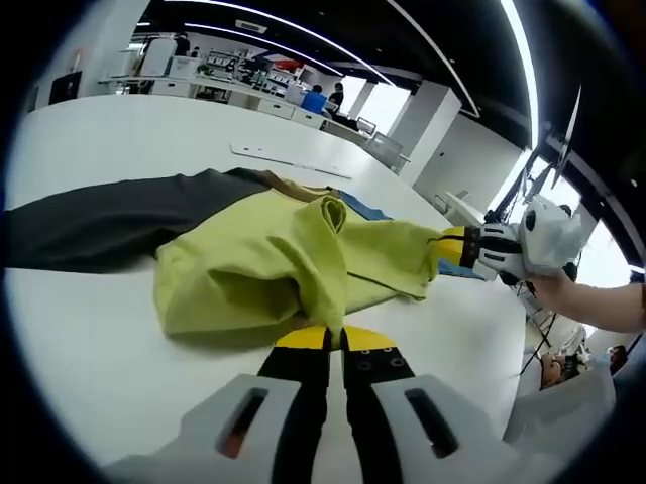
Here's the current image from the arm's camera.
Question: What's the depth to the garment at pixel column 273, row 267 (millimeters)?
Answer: 109 mm

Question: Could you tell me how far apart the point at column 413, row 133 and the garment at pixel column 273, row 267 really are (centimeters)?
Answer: 450.0 cm

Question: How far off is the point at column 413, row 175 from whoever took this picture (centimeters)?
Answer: 422.6 cm

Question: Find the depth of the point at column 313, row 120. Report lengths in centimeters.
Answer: 217.6 cm

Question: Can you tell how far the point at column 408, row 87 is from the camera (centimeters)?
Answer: 442.7 cm

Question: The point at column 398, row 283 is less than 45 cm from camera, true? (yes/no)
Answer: yes

